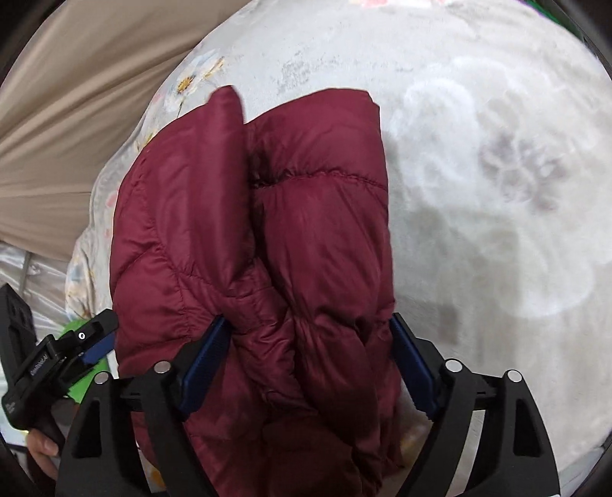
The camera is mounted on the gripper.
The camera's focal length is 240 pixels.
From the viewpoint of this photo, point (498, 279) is 95mm away.
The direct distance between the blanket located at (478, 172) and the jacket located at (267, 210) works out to 124mm.
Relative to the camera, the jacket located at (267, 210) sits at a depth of 103mm.
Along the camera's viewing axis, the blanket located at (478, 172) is 109mm out.
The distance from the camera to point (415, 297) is 122mm.
